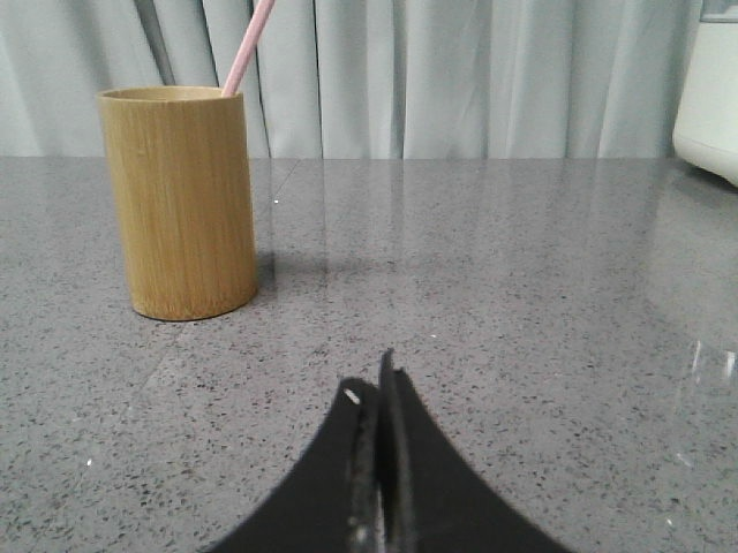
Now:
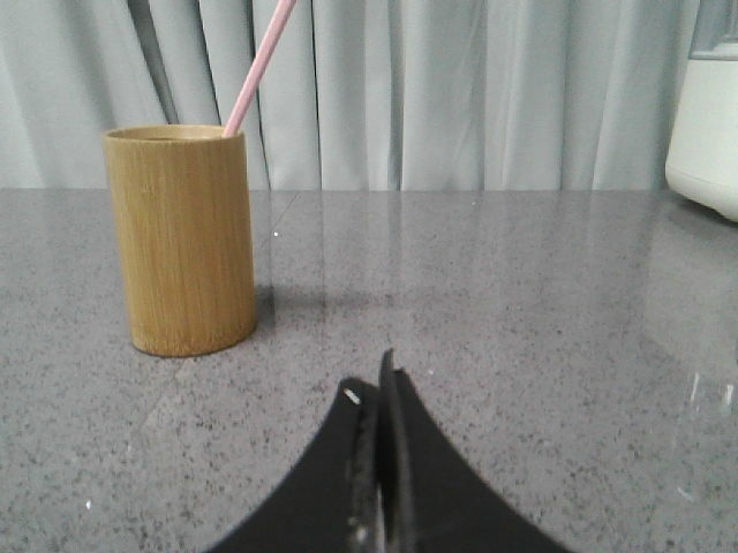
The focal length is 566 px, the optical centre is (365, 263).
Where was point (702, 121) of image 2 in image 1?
[712, 86]
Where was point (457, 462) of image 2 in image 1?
on the gripper
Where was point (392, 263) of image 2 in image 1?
[395, 230]
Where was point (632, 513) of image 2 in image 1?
[636, 472]
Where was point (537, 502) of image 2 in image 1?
[541, 461]
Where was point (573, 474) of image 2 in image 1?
[577, 434]
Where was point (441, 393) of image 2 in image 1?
[443, 356]
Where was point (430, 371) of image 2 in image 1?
[433, 335]
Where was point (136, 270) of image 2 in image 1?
[135, 232]
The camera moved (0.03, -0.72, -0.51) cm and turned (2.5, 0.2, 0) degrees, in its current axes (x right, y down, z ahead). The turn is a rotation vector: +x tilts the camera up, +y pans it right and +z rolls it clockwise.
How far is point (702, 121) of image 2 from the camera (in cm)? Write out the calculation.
In image 1: (712, 86)
Lens distortion: small
Corrected for the turn = (712, 86) rotated by (-2.5, -0.2, 0) degrees = (705, 113)
Disparity in y = 113 − 121 = -8 px, too small to triangulate
Depth by eye ≈ 59.8 cm
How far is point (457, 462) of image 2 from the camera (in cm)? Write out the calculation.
In image 1: it moves with the camera, so can't triangulate
Depth by eye ≈ 8.1 cm
